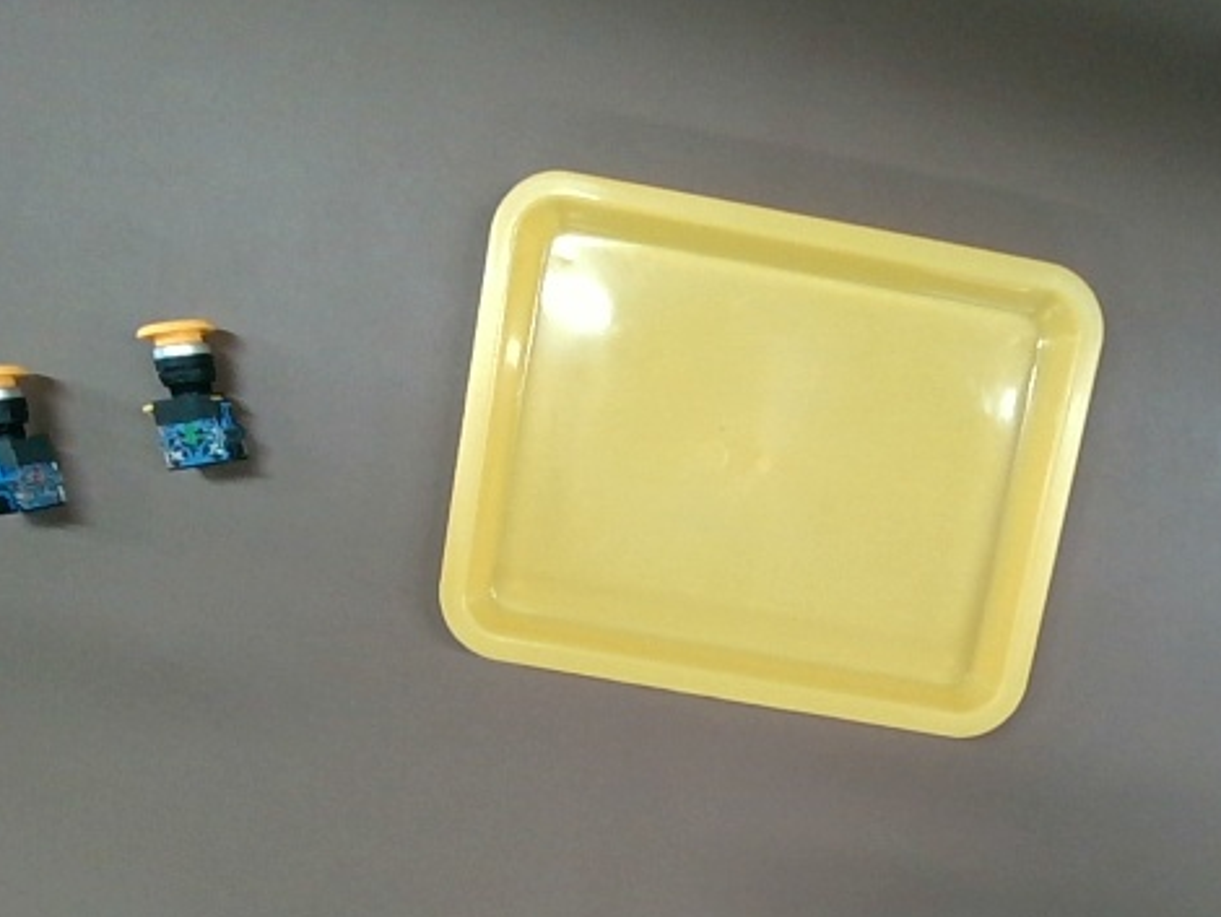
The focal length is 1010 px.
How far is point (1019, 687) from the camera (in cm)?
57.1
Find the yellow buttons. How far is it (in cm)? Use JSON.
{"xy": [3, 442], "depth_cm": 54.0}
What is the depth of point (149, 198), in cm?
55.4
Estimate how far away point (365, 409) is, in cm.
57.0
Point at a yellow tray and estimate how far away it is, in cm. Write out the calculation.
Location: (783, 227)
Endpoints: (467, 405), (1065, 510)
Apparent span = sqrt((1065 - 467)^2 + (510 - 405)^2) = 607 px
Real span: about 33.3 cm
Distance = focal length * real span / apparent span = 1010 * 33.3 / 607 = 55.4 cm
